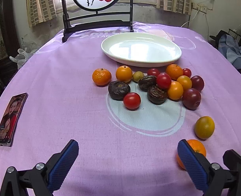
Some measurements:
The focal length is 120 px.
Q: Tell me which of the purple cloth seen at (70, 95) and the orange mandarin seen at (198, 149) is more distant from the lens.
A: The purple cloth.
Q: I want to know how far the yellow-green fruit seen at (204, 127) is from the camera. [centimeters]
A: 15.6 centimeters.
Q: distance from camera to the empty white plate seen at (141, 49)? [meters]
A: 0.383 meters.
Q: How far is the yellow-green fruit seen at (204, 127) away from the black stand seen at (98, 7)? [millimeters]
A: 636 millimeters.
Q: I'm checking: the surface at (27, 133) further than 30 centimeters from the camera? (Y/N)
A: N.
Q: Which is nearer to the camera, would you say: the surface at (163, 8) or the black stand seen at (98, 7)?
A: The black stand seen at (98, 7).
